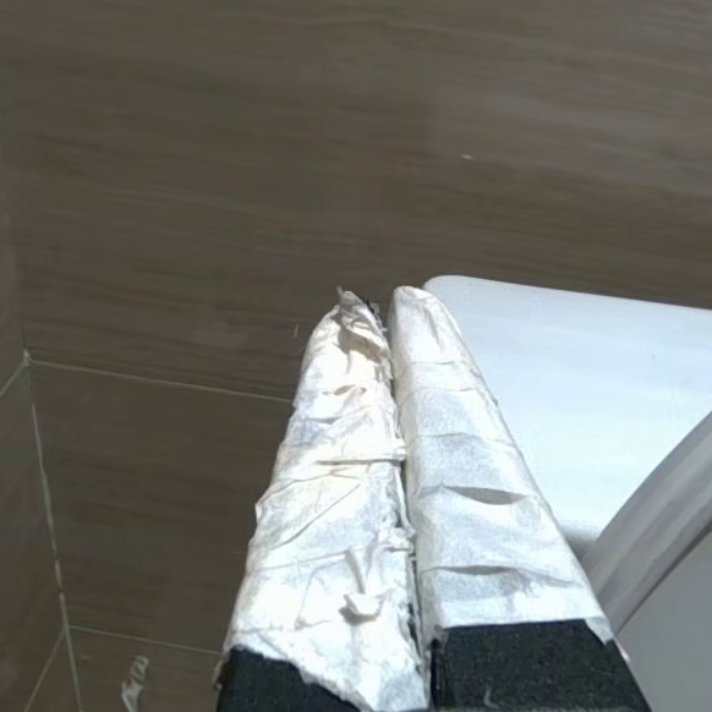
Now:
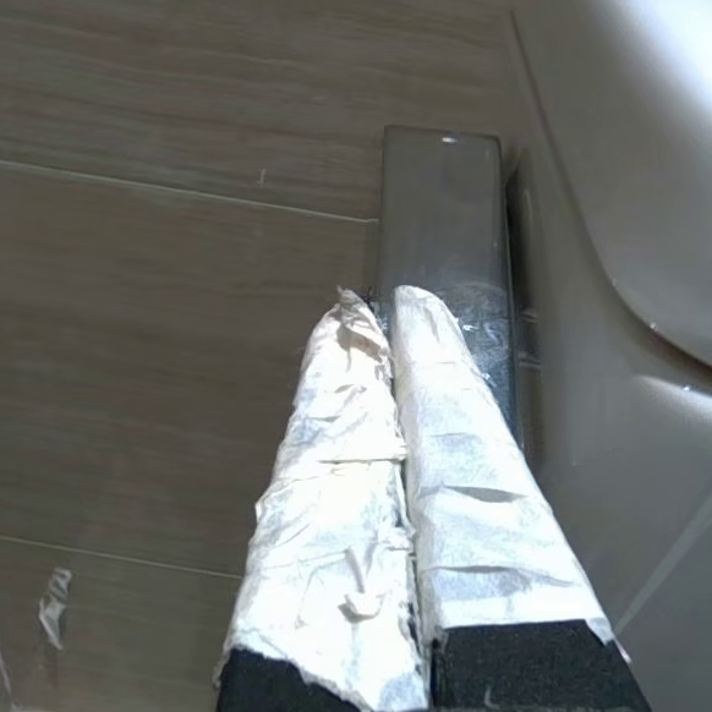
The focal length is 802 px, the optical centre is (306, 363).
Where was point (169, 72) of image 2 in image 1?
[227, 324]
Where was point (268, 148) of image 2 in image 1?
[291, 366]
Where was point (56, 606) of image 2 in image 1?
[136, 687]
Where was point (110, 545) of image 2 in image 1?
[179, 637]
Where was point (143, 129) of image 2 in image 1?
[211, 355]
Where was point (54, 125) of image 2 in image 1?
[154, 353]
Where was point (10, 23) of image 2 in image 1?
[130, 298]
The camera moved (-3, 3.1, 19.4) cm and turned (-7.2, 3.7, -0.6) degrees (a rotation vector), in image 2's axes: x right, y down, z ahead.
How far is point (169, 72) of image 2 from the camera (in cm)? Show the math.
In image 1: (227, 324)
Lens distortion: small
With the camera's turn undone = (227, 324) rotated by (7.2, -3.7, 0.6) degrees = (174, 220)
Shift in y = 220 - 72 = 148 px
Pixels from centre = 220 - 363 = -143 px
Depth = (focal length * move down - pixels from centre * move ahead) / shift = (802 * 3.1 - (-143) * 19.4) / 148 = (2486.2 - (-2774.2)) / 148 = 5260.4 / 148 = 35.5 cm
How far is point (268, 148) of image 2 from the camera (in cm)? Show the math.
In image 1: (291, 366)
Lens distortion: small
With the camera's turn undone = (291, 366) rotated by (7.2, -3.7, 0.6) degrees = (239, 264)
Shift in y = 264 - 148 = 116 px
Pixels from centre = 264 - 363 = -99 px
Depth = (focal length * move down - pixels from centre * move ahead) / shift = (802 * 3.1 - (-99) * 19.4) / 116 = (2486.2 - (-1920.6)) / 116 = 4406.8 / 116 = 38.0 cm
